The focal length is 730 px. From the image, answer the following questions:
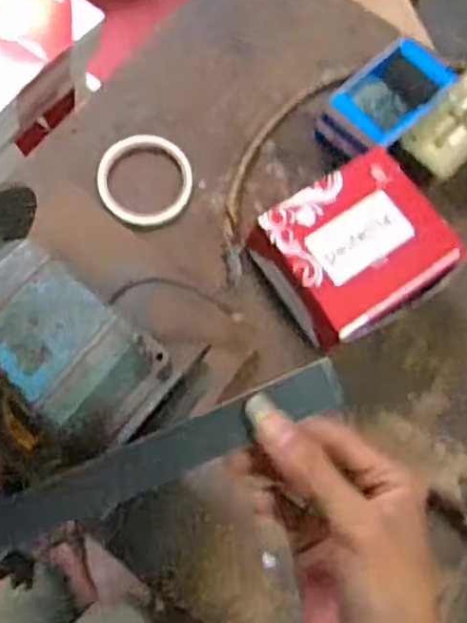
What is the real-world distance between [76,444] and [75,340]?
6.5 cm

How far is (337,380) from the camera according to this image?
672 mm

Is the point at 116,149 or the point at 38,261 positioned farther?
the point at 116,149

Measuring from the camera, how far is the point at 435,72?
2.325 ft

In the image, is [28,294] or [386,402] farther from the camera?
[386,402]

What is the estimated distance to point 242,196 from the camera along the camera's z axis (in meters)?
0.72

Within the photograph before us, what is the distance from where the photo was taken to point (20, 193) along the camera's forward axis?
0.54 meters

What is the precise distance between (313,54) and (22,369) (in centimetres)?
49.3

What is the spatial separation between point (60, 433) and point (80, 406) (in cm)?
2.0

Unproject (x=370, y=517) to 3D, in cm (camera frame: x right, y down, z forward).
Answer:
(6.1, 9.2, 37.0)

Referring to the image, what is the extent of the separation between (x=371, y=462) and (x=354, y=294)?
10.09 inches

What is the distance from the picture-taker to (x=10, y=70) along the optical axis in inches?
40.88

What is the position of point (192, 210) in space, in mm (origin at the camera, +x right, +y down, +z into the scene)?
(-40, -100, 706)

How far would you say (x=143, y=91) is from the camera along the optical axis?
71.7 cm

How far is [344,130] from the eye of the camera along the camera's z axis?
69.8cm

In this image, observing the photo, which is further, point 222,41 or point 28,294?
point 222,41

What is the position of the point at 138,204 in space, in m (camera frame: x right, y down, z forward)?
(-0.092, -0.103, 0.689)

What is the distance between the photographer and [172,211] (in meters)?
0.70

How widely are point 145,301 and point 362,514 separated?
0.33 m

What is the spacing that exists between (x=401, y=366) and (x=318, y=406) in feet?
0.29

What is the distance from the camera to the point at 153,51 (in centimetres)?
72.6
